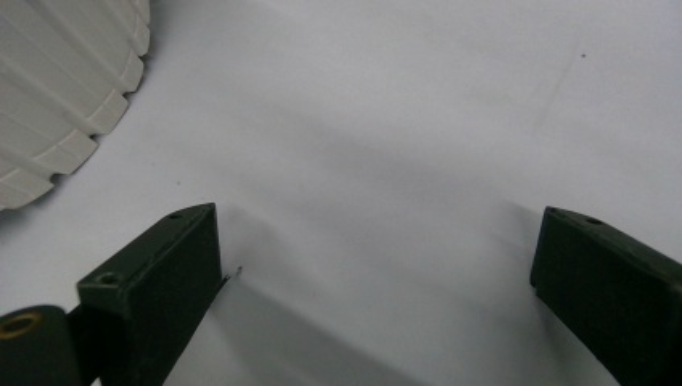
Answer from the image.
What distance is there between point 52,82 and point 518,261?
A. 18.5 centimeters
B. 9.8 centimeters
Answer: A
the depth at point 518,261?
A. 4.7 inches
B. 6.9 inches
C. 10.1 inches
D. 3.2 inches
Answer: A
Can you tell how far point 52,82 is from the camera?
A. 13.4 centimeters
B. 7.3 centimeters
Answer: A
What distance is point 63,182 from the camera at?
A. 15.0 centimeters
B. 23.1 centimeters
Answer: A
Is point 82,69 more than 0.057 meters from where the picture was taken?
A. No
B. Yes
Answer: B
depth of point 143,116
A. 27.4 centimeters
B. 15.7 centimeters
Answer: B
